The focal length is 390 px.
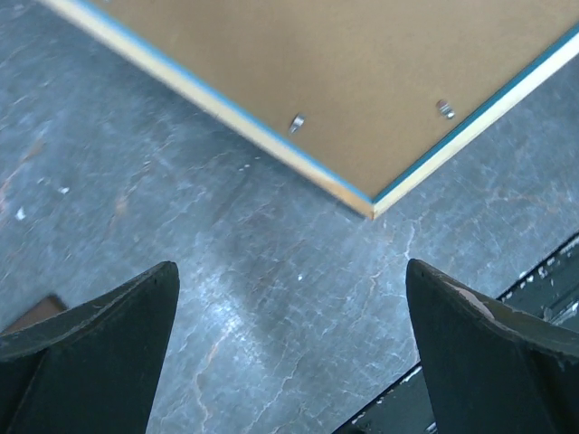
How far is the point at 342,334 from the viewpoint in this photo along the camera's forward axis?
16.92 inches

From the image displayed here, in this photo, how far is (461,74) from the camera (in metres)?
0.336

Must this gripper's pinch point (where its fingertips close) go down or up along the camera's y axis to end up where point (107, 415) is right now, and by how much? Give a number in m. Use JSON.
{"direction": "down", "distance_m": 0.028}

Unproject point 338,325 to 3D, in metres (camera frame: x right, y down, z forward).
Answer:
(0.054, 0.120, 0.429)

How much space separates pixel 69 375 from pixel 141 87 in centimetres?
38.1

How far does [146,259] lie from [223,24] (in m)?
0.237

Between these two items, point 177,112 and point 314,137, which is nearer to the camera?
point 314,137

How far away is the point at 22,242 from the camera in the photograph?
391 millimetres

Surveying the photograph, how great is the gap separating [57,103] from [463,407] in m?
0.438

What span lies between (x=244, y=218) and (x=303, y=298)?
0.108 m

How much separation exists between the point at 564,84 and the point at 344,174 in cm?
29.9

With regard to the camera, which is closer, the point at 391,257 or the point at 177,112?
the point at 177,112

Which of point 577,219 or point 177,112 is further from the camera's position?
point 577,219

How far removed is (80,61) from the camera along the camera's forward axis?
0.397 m

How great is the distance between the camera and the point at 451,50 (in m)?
0.325

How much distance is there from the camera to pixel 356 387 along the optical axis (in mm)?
432

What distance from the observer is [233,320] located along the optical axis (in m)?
0.416

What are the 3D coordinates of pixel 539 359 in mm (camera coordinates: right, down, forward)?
(43, 24, 65)

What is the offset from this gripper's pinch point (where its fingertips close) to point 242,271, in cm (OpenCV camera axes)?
(-5.0, 3.9, 26.8)

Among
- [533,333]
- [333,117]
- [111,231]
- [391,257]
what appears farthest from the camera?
[391,257]

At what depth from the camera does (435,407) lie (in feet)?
0.381

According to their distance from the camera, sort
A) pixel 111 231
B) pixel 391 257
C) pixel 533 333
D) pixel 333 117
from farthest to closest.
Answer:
pixel 391 257 > pixel 111 231 > pixel 333 117 > pixel 533 333

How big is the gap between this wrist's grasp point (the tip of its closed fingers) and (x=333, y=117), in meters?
0.247

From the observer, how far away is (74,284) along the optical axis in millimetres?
397

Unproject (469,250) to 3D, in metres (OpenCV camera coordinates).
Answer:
(0.209, 0.038, 0.447)

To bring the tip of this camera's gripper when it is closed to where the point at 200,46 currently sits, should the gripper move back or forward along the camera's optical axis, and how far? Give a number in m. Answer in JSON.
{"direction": "forward", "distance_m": 0.169}

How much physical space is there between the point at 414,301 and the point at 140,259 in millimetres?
334
